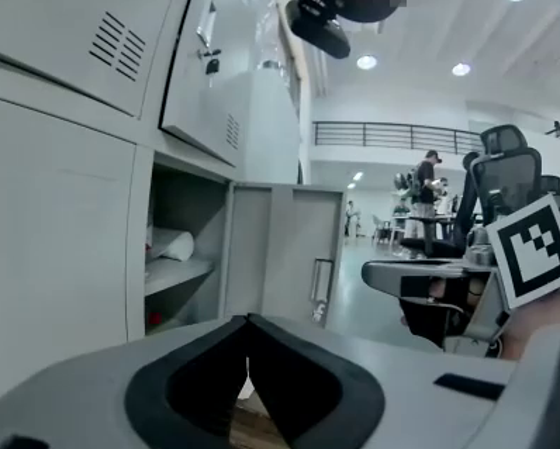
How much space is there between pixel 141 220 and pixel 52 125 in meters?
0.146

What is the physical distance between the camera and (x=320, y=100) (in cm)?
593.0

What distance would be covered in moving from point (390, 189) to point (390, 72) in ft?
11.004

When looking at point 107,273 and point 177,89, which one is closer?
point 107,273

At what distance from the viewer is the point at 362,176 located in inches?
239.30

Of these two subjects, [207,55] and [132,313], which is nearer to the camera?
[132,313]

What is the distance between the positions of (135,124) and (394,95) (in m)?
7.368

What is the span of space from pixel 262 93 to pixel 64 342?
0.666 metres

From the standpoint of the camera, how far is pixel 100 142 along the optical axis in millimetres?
155

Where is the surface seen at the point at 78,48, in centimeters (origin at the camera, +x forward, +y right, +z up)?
(10.2, -17.6, 16.3)

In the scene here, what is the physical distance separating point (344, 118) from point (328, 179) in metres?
1.859

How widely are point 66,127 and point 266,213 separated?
1.278ft

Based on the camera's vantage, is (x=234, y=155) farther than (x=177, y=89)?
Yes

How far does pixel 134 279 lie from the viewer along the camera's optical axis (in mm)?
222

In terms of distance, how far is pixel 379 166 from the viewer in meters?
5.935

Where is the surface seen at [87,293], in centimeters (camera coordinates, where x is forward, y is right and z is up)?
(15.9, -19.2, -7.6)

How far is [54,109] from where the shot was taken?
0.102 meters

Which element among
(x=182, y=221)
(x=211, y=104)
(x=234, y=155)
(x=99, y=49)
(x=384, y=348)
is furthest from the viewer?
(x=182, y=221)

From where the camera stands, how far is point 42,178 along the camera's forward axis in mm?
106

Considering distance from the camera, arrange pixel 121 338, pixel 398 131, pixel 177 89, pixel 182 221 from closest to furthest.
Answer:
pixel 121 338 < pixel 177 89 < pixel 182 221 < pixel 398 131

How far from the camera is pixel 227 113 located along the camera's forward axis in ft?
1.278

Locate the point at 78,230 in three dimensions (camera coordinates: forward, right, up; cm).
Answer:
(14.5, -18.8, -0.8)

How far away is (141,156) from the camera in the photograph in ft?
0.694
